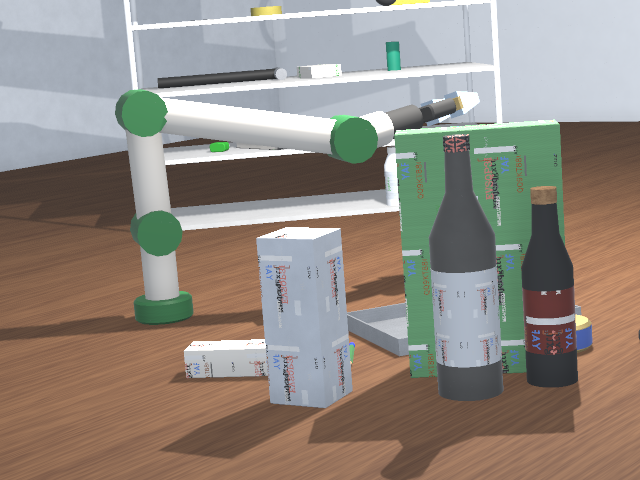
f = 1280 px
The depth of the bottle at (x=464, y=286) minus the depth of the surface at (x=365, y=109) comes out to -384cm.
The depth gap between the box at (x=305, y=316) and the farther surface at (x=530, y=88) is 330cm.
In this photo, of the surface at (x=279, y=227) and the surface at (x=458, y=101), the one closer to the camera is the surface at (x=458, y=101).
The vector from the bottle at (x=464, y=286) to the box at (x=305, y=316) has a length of 18cm.
